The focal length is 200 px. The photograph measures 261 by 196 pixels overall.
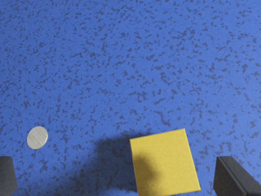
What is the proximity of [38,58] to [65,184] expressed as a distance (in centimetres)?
15.4

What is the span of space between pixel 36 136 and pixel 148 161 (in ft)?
0.435

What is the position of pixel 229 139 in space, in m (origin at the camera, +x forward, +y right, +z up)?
(0.174, 0.085, -0.035)

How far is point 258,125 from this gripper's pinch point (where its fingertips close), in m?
0.139

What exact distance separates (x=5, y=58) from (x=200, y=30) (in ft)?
0.805

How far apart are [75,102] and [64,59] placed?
5.9cm

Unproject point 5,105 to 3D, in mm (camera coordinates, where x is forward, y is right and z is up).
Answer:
(240, -148, -9)

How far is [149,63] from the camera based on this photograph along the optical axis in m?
0.216

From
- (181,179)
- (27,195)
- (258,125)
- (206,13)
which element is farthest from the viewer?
(206,13)

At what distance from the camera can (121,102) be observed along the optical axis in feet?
0.682

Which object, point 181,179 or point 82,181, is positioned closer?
point 181,179

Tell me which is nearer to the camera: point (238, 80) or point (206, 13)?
point (238, 80)

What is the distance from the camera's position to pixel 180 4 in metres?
0.232

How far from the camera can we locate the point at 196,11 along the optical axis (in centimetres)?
22.4

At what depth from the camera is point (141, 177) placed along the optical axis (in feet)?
0.461

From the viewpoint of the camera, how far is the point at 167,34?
8.78 inches

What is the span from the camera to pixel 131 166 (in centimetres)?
18.4

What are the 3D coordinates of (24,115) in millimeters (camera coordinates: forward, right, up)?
(229, -120, -20)

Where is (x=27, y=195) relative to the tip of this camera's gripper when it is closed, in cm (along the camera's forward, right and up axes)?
(9.9, -9.2, -5.9)

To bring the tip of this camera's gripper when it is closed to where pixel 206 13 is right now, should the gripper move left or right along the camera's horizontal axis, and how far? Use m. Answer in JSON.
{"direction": "right", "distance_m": 0.091}

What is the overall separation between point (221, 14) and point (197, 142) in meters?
0.139

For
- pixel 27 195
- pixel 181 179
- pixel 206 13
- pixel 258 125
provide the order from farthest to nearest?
pixel 206 13, pixel 27 195, pixel 258 125, pixel 181 179

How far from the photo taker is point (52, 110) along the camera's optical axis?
0.732 feet

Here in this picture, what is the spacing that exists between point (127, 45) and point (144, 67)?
0.036 meters

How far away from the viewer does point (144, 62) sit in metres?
0.217

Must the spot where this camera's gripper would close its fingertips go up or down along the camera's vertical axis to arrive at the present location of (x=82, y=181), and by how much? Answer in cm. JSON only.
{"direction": "down", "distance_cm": 4.3}
